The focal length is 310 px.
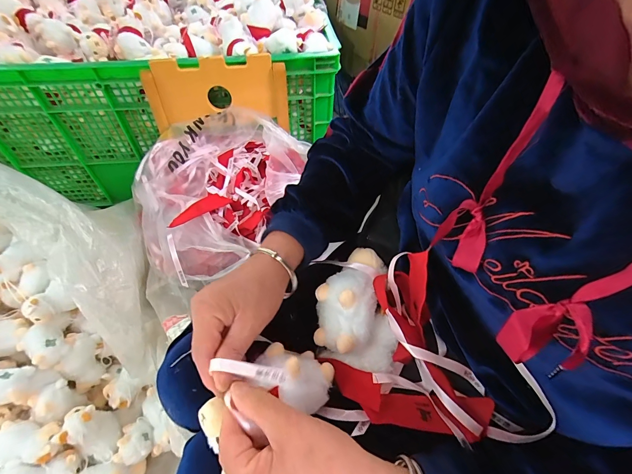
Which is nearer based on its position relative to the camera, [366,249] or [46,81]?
[366,249]

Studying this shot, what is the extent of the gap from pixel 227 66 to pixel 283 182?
0.261 meters

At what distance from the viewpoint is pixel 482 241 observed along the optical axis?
245 millimetres

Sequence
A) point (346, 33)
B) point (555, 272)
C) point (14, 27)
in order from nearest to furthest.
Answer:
point (555, 272) < point (14, 27) < point (346, 33)

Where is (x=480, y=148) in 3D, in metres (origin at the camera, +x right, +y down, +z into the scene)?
(0.122, -0.066, 0.230)

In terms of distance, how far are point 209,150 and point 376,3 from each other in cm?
61.2

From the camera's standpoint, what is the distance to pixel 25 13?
0.683 meters

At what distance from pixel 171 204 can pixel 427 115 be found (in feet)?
1.698

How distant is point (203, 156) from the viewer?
695mm

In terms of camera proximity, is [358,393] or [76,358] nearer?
[358,393]

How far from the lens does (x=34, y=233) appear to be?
581mm

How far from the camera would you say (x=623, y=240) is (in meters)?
0.173

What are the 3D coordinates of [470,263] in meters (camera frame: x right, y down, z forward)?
(0.126, 0.021, 0.251)

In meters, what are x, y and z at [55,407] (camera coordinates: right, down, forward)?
(-0.479, 0.313, 0.567)

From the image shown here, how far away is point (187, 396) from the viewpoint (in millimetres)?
308

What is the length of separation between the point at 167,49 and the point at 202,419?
70.2 centimetres

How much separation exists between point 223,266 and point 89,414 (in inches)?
13.88

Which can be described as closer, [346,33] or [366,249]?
[366,249]

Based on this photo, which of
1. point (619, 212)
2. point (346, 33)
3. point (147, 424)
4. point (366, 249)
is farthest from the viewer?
point (346, 33)

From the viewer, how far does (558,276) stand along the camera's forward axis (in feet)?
0.674

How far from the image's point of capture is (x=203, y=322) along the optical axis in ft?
0.866

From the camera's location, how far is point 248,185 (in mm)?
681

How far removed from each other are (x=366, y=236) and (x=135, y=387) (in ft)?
1.921
